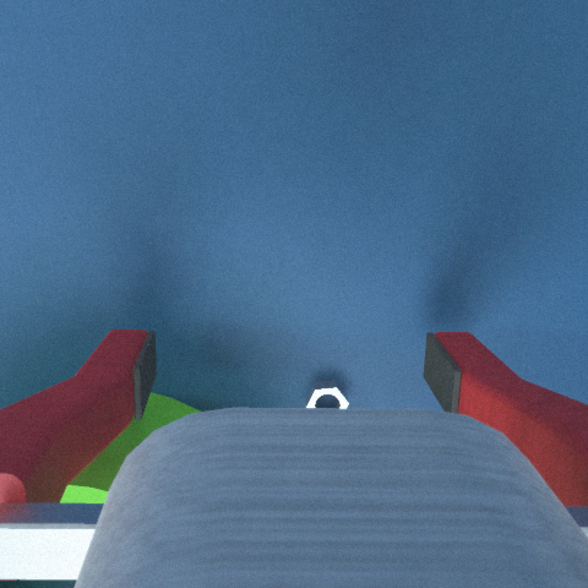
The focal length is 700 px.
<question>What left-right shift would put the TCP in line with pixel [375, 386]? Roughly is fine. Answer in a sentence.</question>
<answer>That's 1 inch right.</answer>
